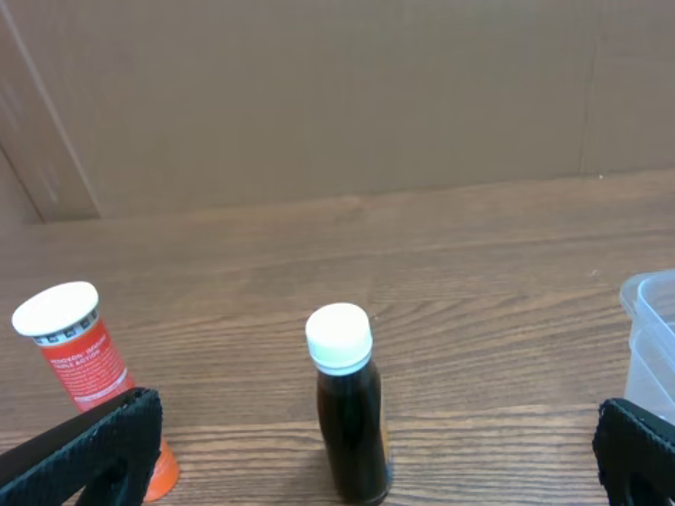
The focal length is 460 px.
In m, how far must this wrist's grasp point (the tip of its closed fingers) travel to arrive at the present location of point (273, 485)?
0.20

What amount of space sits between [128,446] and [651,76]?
24.97 inches

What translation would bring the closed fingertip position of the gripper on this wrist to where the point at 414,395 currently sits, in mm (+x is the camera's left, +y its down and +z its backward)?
(-45, 63, -212)

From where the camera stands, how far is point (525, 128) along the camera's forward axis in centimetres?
55.0

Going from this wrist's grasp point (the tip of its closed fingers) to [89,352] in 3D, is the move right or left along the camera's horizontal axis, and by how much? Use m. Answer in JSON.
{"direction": "left", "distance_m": 0.121}

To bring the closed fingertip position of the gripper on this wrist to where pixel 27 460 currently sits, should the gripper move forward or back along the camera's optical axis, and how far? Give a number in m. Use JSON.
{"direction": "back", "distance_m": 0.028}

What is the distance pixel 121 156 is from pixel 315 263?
32.9cm

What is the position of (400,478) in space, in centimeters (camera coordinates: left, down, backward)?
(-3.6, 12.8, -25.6)

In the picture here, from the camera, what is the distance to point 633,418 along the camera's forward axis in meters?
0.08

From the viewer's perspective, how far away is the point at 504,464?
252 mm

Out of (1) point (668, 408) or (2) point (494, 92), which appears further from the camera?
(2) point (494, 92)

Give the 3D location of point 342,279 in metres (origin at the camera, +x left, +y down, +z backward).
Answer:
(-0.006, 0.025, -0.445)

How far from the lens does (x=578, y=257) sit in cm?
41.4

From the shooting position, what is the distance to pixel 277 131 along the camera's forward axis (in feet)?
1.92

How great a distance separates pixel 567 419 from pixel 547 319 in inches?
3.81

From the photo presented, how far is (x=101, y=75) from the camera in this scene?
574 mm

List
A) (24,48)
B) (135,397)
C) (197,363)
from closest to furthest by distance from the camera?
(135,397), (197,363), (24,48)

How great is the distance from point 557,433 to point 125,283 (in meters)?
0.44

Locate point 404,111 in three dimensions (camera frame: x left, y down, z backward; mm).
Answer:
(-83, -173, -555)

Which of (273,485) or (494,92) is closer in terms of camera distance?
(273,485)

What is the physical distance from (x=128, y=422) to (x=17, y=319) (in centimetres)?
16.2

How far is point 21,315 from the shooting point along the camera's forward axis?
0.705 ft

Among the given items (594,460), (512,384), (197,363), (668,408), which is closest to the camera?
(668,408)

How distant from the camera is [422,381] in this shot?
1.034ft

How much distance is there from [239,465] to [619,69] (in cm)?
56.6

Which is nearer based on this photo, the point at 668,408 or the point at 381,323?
the point at 668,408

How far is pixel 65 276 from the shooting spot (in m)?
0.54
